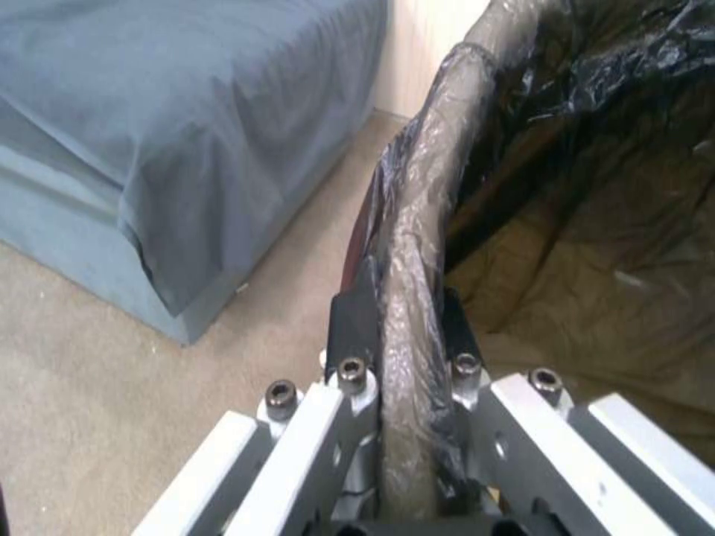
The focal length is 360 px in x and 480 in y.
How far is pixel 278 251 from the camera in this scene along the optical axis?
2.239ft

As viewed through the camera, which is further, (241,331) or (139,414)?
(241,331)

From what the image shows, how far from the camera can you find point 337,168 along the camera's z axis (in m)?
0.87

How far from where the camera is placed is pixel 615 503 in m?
0.06

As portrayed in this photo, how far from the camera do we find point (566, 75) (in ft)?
0.50

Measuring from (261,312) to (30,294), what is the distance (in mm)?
368

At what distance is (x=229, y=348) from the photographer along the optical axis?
551 millimetres

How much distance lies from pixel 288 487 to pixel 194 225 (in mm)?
381

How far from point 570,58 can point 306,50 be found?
18.85 inches

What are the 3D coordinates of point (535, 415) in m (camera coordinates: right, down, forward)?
(0.039, 0.023, 0.080)

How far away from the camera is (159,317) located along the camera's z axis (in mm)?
527

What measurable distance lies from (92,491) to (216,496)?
0.46 m

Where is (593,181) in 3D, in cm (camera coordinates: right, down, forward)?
(11.7, -3.4, 18.0)

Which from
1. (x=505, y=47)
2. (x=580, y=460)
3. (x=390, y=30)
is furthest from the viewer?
(x=390, y=30)

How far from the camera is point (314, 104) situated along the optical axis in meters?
0.60

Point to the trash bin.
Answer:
(410, 246)

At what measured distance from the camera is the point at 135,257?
46.4 cm

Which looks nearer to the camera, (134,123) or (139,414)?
(134,123)
